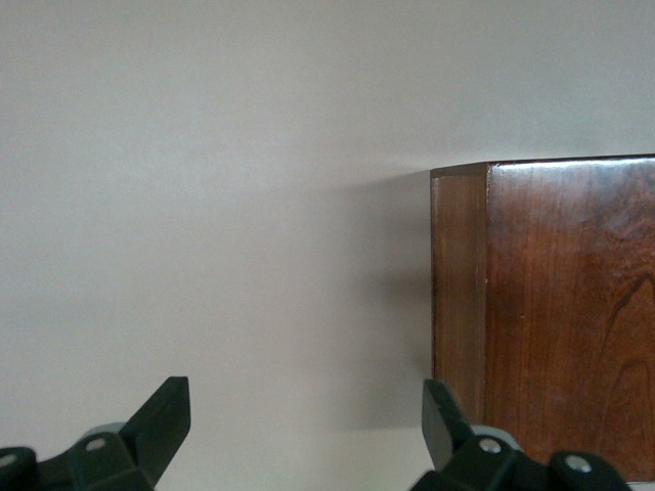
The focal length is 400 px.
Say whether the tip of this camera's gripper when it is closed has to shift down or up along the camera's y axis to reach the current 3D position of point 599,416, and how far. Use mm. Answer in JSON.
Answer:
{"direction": "down", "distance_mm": 111}

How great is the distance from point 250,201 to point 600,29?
546mm

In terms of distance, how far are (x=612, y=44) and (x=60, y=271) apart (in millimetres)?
865

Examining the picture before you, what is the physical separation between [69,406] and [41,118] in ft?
1.463

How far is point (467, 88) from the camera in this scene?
1.829 feet

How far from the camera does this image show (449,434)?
0.115 m

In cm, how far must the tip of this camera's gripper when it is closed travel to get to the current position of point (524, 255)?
29.7

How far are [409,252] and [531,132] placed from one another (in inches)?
9.62

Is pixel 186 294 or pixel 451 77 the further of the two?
pixel 186 294

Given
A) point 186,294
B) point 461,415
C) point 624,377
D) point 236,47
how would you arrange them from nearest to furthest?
point 461,415
point 624,377
point 236,47
point 186,294

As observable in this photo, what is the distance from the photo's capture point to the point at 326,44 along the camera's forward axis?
548mm

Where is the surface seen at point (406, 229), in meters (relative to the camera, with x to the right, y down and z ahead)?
(0.113, -0.030, 0.588)

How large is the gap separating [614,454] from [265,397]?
0.457 meters

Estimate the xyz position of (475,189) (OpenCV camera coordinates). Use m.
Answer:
(0.147, -0.061, 0.403)

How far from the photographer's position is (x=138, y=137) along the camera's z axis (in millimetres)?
567

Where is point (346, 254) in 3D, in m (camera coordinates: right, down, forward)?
(0.023, 0.006, 0.594)

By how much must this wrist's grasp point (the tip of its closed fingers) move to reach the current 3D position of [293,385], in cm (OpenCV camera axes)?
(-4.9, 15.2, 46.2)

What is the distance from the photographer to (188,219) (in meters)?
0.585

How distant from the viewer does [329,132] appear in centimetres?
56.7

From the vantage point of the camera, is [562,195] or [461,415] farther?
[562,195]

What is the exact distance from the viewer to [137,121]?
22.17 inches

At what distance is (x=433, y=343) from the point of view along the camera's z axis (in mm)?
613

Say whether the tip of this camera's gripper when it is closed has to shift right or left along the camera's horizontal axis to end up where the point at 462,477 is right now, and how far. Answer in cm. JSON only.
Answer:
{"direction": "right", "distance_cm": 3.9}

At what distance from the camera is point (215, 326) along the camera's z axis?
2.005ft

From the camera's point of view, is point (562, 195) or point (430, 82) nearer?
point (562, 195)

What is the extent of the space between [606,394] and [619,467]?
0.285ft

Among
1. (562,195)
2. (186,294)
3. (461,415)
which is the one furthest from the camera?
(186,294)
